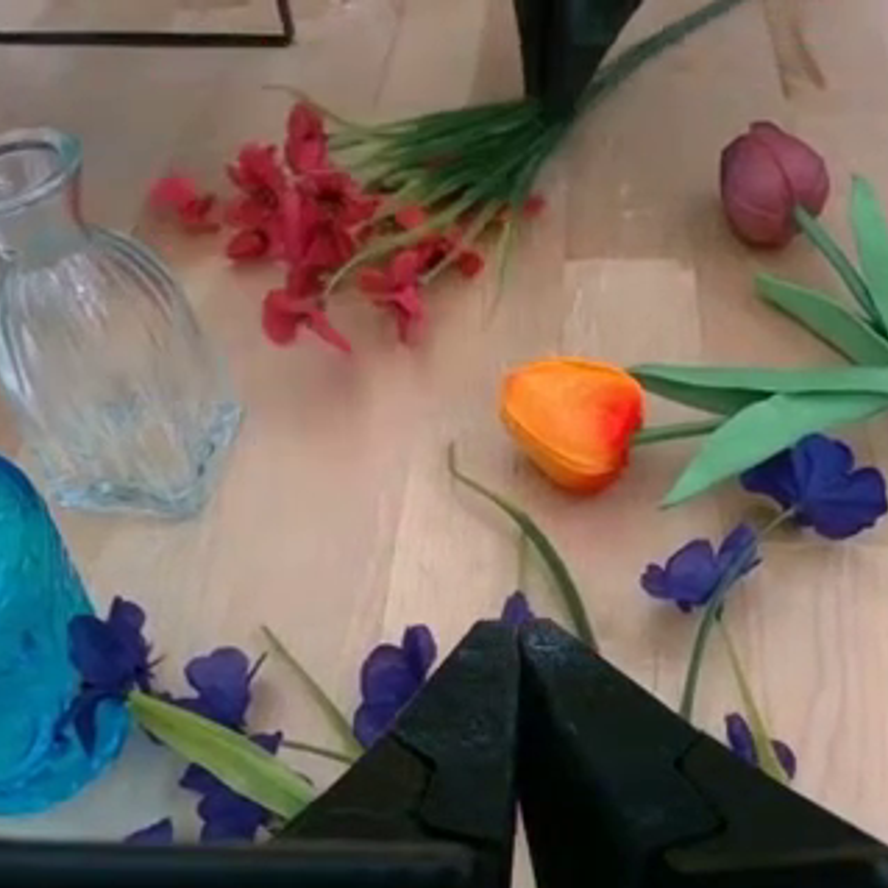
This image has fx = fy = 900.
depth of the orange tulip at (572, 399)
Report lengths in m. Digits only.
0.257
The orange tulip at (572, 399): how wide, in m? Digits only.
0.038
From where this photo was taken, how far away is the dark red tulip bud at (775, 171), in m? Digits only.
0.313
